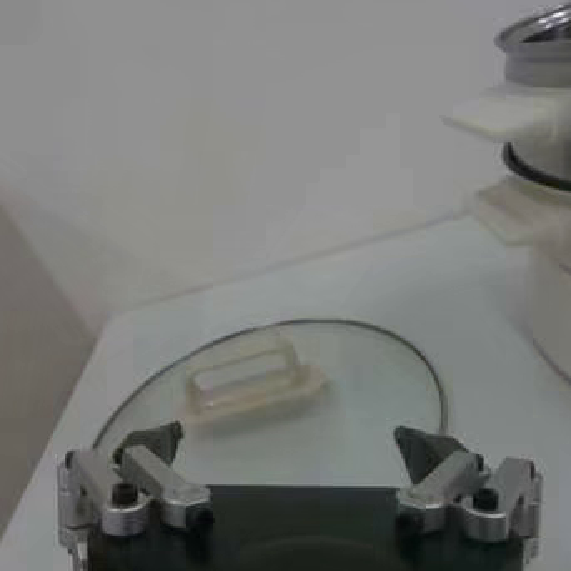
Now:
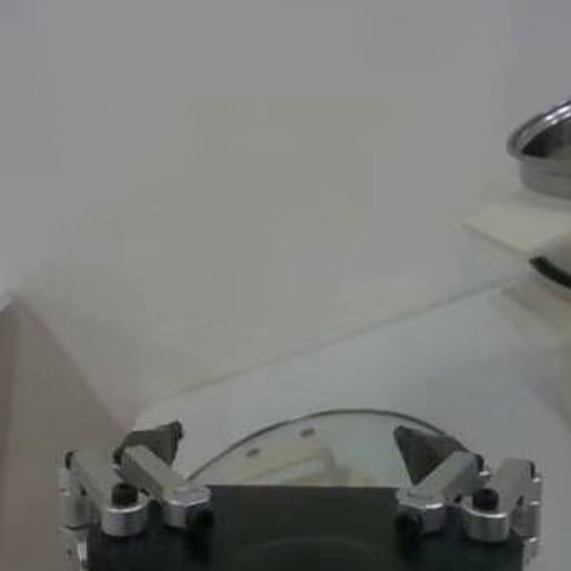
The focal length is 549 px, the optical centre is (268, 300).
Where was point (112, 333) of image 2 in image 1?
[84, 235]
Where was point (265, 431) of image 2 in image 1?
[235, 336]
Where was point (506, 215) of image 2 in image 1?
[487, 104]
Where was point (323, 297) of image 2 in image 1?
[301, 211]
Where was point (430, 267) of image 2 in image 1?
[410, 188]
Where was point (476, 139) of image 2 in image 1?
[469, 55]
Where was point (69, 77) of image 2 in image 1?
out of view
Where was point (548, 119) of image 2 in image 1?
[542, 22]
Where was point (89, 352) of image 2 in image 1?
[59, 253]
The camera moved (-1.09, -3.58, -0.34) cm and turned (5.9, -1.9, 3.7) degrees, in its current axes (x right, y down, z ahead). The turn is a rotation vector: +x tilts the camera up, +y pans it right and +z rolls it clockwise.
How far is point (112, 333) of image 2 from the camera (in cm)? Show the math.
Same point in image 1: (84, 235)
Lens distortion: small
With the camera's turn undone = (84, 235) rotated by (-5.9, 1.9, -3.7) degrees = (103, 303)
Disparity in y = 303 − 333 = -30 px
Pixels from centre = 303 − 300 = 3 px
Depth = (focal length × move down − pixels from centre × move ahead) ÷ disparity = (549 × (-3.58) − 3 × (-0.34)) ÷ (-30) = (-1965.42 − (-1.02)) ÷ (-30) = -1964.4 ÷ (-30) = 65.5 cm
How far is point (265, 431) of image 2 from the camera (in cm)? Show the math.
Same point in image 1: (235, 336)
Lens distortion: small
With the camera's turn undone = (235, 336) rotated by (-5.9, 1.9, -3.7) degrees = (257, 395)
Disparity in y = 395 − 431 = -36 px
Pixels from centre = 395 − 300 = 95 px
Depth = (focal length × move down − pixels from centre × move ahead) ÷ disparity = (549 × (-3.58) − 95 × (-0.34)) ÷ (-36) = (-1965.42 − (-32.3)) ÷ (-36) = -1933.12 ÷ (-36) = 53.7 cm
